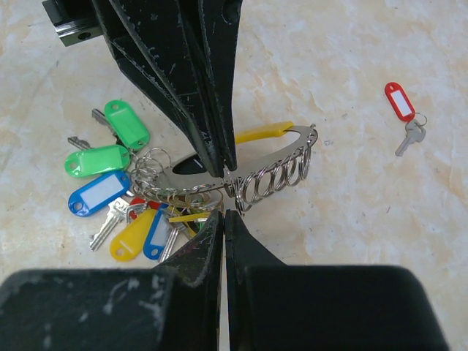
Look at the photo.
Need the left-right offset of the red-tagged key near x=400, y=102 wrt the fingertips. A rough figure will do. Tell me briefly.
Something like 191mm to the right.
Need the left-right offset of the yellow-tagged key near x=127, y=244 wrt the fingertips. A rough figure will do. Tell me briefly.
Something like 78mm to the left.
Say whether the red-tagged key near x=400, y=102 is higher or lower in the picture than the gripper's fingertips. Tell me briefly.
In the picture, the red-tagged key near x=400, y=102 appears higher than the gripper's fingertips.
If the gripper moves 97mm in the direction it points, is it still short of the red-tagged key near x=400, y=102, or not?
yes
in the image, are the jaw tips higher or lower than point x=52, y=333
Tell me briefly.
The jaw tips are higher in the image.
